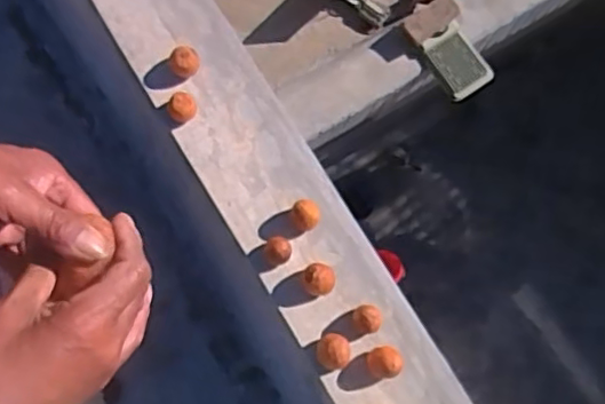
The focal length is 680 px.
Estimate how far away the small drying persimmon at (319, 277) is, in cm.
112.2
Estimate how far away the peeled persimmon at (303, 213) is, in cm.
115.0
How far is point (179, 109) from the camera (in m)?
1.18
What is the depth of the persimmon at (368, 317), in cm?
111.1
